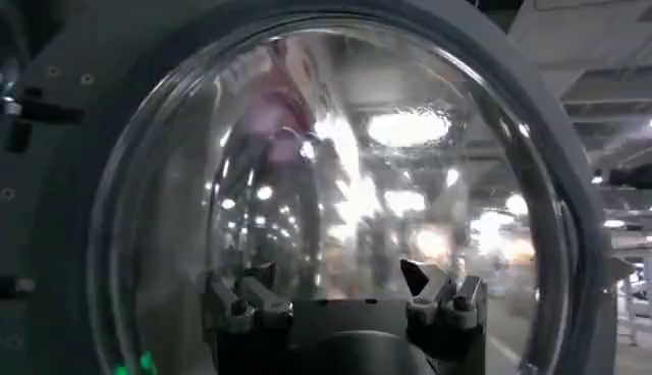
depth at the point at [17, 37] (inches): 10
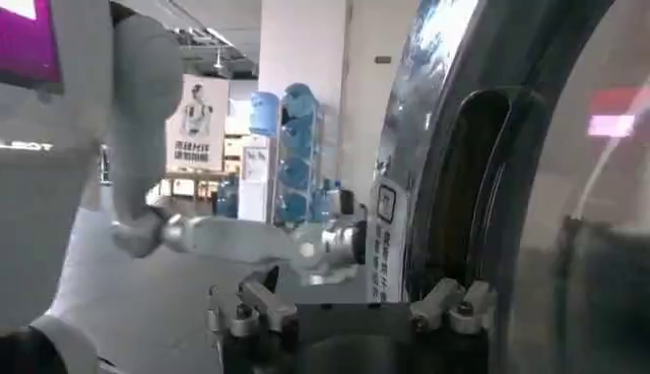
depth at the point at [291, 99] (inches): 134
